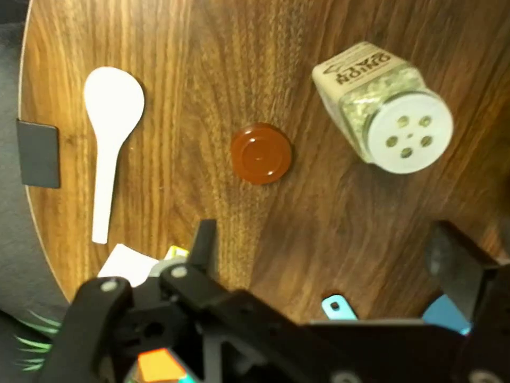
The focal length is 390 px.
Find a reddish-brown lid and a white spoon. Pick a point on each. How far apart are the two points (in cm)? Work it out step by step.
Reddish-brown lid: pixel (261, 154), depth ≈ 28.1 cm
White spoon: pixel (112, 116), depth ≈ 26.6 cm
Offset in the image plane ≈ 10.5 cm
Depth offset = 28.1 - 26.6 = 1.5 cm
Straight-line distance = sqrt(offset in the image plane^2 + depth offset^2) = sqrt(10.5^2 + 1.5^2) = 10.6 cm
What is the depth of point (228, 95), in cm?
27.1
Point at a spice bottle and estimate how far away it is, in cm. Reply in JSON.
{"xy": [356, 88], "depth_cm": 20.1}
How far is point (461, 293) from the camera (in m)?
0.13
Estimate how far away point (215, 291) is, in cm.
10.3
